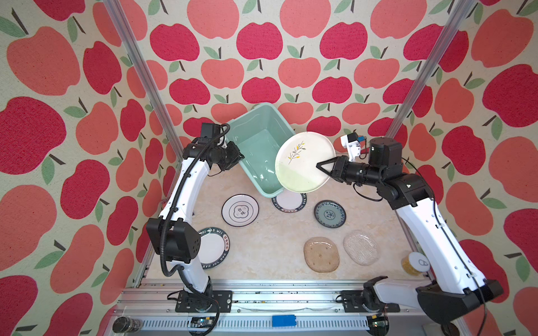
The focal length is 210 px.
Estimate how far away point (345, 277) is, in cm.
81.4
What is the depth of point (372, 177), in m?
0.53
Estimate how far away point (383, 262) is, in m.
0.84
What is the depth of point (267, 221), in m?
0.97
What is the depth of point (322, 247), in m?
0.89
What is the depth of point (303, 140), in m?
0.70
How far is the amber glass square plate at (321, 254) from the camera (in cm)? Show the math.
Actual size ≈ 14.9 cm
Opposite edges: (303, 254), (339, 254)
Size in pixels = 339 − 303 = 36 px
Distance = focal length × actual size ÷ size in pixels = 210 × 14.9 ÷ 36 = 86.9 cm
